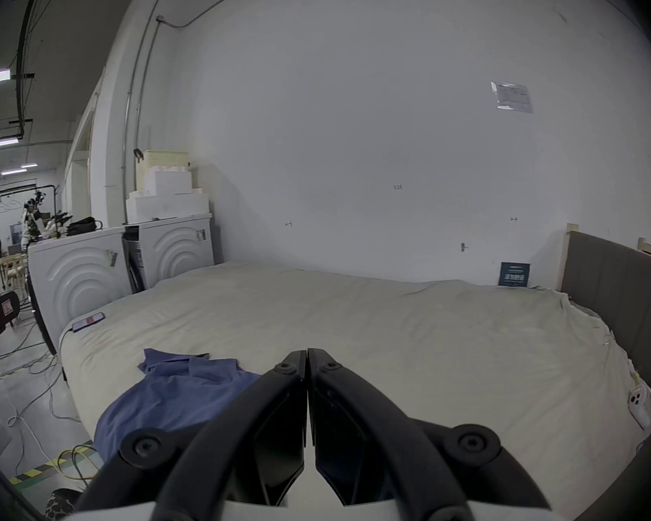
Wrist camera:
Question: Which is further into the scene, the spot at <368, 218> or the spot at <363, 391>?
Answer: The spot at <368, 218>.

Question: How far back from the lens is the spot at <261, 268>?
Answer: 1321mm.

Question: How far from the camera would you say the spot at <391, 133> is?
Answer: 1013mm.

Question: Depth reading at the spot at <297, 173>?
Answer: 1265mm.

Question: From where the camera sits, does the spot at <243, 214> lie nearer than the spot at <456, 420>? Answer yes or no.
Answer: No.

